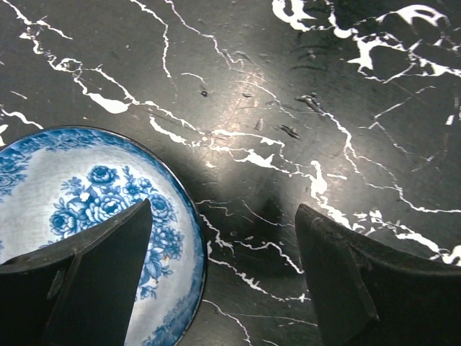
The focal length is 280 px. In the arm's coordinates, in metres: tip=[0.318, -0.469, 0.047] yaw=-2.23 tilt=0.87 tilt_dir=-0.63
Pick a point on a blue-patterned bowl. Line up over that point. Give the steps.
Blue-patterned bowl: pixel (68, 178)
Going straight down, the gripper lands at: (223, 205)
Gap right in the image ~ -0.086 m
Gap up in the image ~ 0.017 m
Image right, in the arm's axes = (cos(yaw), sin(yaw)) = (cos(-2.23), sin(-2.23)) = (-0.612, -0.790)
Image up, in the arm's axes = (-sin(yaw), cos(yaw)) = (0.790, -0.612)
Move = gap right * image right + gap up * image up = -0.086 * (-0.612, -0.790) + 0.017 * (0.790, -0.612) = (0.066, 0.058) m
Goal = tip + move = (0.318, -0.469) + (0.066, 0.058) = (0.384, -0.411) m
Distance to move = sqrt(0.066**2 + 0.058**2) = 0.088 m
Lined up to begin with (within 0.02 m)? 0.088 >= 0.02, so no
